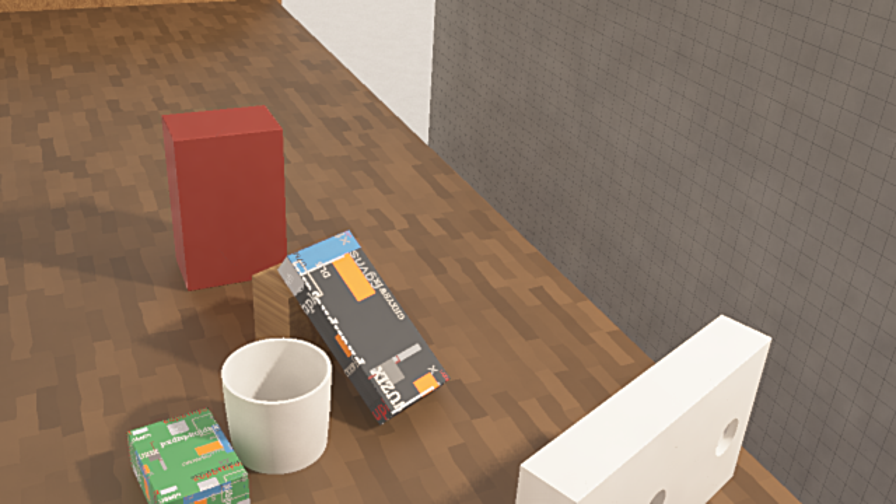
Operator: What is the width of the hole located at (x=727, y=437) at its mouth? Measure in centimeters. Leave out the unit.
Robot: 2.4
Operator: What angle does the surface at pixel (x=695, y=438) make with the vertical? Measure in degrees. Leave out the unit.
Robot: 0
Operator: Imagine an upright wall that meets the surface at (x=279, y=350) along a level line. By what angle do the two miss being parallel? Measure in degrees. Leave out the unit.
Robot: 1
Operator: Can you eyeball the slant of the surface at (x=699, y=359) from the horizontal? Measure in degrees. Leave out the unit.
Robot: 0
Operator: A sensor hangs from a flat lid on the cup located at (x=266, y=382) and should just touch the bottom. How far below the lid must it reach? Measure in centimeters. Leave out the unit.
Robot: 5.3
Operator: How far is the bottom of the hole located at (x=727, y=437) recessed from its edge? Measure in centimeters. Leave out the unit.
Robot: 0.5
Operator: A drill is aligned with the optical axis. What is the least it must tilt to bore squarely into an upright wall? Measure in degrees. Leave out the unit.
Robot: 29
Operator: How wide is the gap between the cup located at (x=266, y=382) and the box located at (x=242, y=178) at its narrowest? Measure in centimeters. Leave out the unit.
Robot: 16.1
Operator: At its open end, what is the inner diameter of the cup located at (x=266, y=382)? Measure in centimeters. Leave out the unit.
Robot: 6.0
